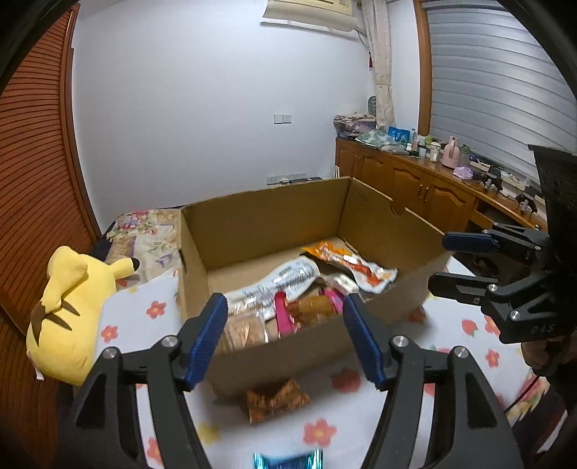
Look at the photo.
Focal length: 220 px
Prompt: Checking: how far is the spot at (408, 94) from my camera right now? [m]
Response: Estimated at 1.453 m.

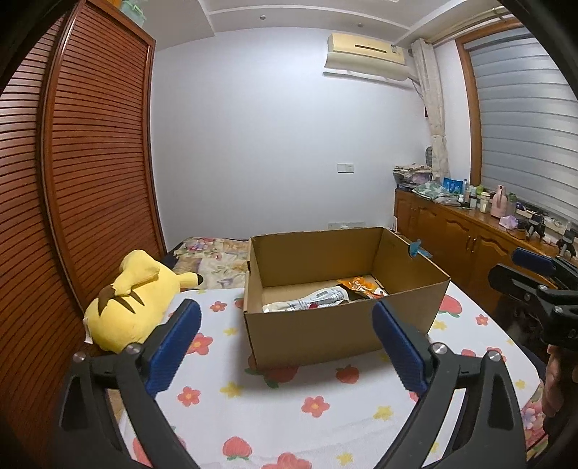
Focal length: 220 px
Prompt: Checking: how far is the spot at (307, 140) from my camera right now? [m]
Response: Estimated at 1.918 m.

